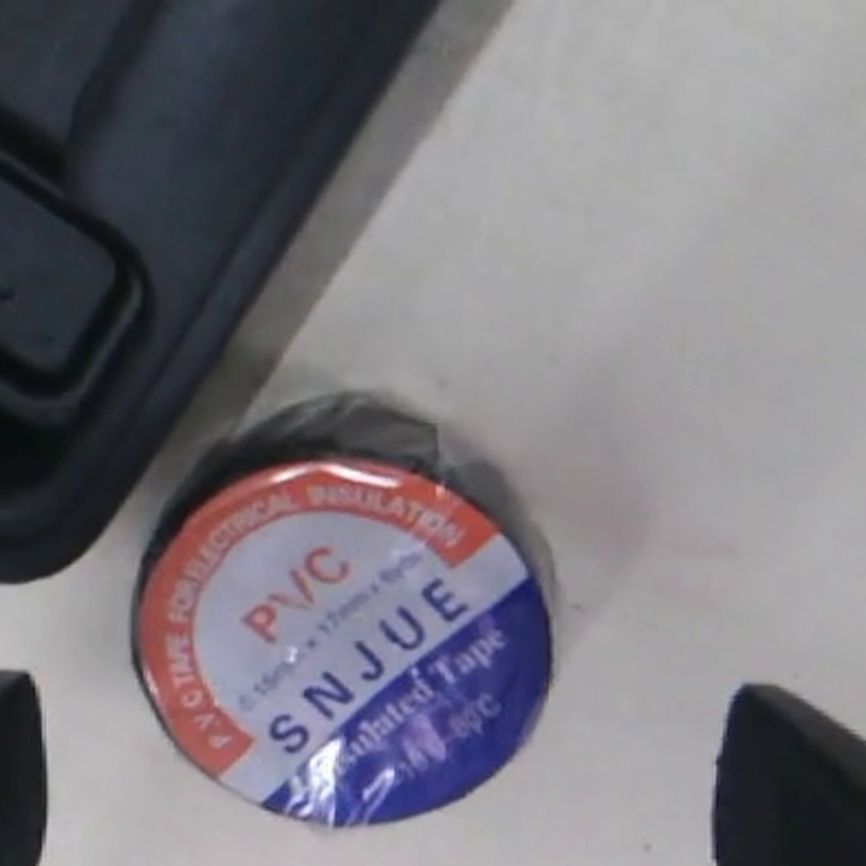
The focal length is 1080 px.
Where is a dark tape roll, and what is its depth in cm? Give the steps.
Pixel: (347, 640)
Opposite edges: (159, 520), (540, 710)
Apparent size = √((540 − 159)² + (710 − 520)²) = 426 px
Physical size ≈ 5.2 cm
Distance = focal length × physical size ÷ apparent size = 1080 × 5.2 ÷ 426 = 13.2 cm
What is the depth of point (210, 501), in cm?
12.9
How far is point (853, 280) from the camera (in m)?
0.130
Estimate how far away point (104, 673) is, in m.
0.161
